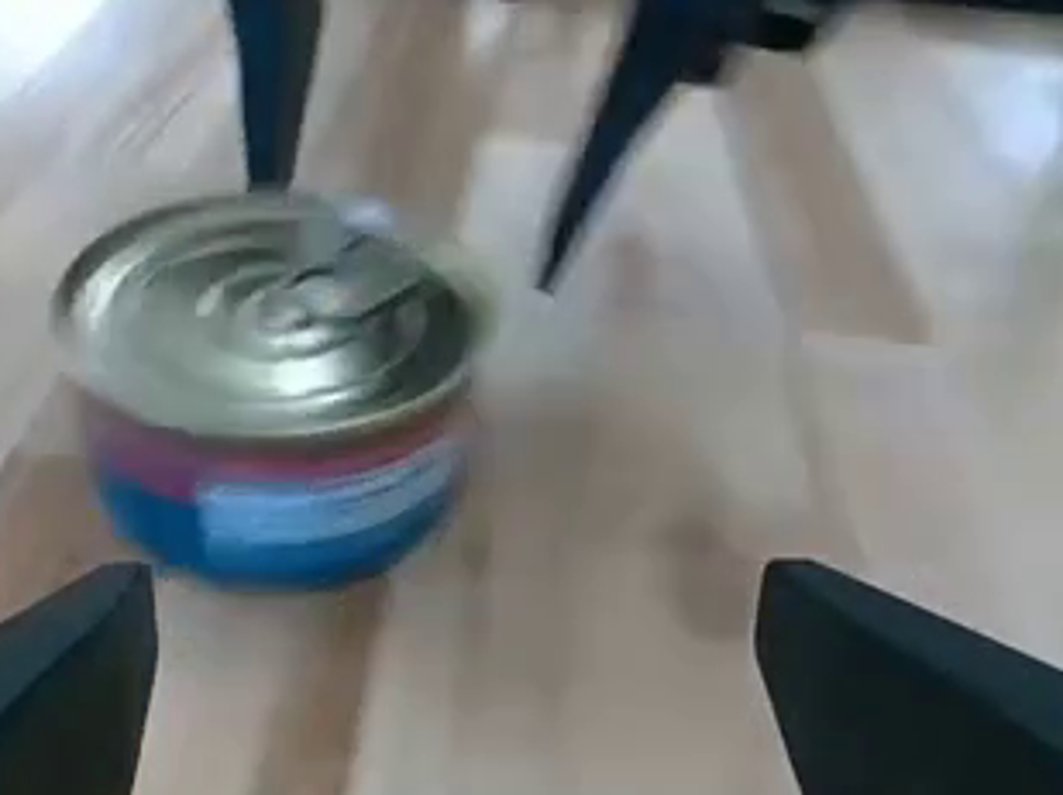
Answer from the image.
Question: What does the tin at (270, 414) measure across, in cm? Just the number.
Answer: 7.0

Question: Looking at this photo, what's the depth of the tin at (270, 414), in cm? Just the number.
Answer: 19.2

